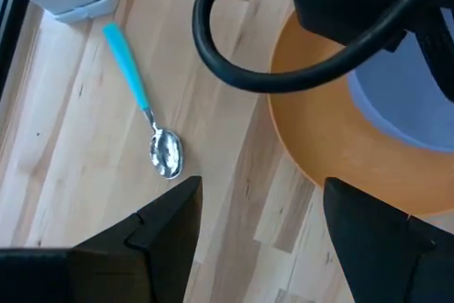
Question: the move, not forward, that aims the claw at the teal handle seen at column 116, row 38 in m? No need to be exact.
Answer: Left: 0.16 metres, up: 0.05 metres

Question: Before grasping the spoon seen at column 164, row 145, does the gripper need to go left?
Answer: Yes

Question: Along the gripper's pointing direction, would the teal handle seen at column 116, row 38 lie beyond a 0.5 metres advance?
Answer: No

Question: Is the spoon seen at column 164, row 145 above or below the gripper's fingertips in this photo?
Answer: Above

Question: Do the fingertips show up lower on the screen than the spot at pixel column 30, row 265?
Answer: No

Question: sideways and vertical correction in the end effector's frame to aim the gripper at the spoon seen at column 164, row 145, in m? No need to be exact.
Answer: Left: 0.10 metres, down: 0.07 metres

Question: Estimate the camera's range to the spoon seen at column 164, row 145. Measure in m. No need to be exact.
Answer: Roughly 0.34 metres

